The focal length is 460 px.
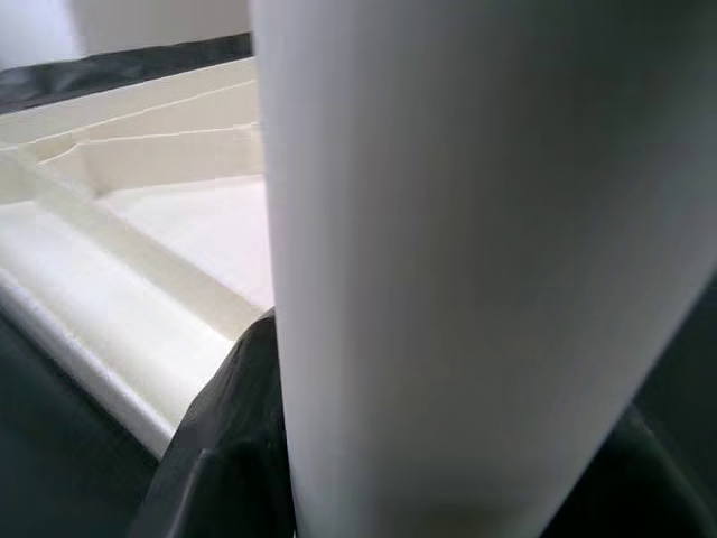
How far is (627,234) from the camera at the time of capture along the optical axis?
0.048 metres

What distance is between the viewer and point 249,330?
0.244 feet

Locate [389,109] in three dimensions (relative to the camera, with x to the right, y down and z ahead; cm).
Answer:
(0.3, -1.5, 4.4)

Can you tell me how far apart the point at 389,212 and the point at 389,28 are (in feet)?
0.057

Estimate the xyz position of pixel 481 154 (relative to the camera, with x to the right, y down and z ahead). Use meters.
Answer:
(0.012, -0.010, 0.043)

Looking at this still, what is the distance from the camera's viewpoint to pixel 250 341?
0.233ft

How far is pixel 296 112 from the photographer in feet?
0.163

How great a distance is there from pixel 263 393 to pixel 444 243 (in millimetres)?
33

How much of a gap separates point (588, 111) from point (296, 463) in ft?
0.176

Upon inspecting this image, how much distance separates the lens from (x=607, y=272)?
50 mm

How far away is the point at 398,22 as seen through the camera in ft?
0.130

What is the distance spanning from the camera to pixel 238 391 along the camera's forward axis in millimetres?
62

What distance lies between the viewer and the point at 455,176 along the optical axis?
0.044 m

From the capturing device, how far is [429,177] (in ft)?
0.148

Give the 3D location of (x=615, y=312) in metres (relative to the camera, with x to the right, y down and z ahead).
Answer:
(0.030, 0.006, 0.053)
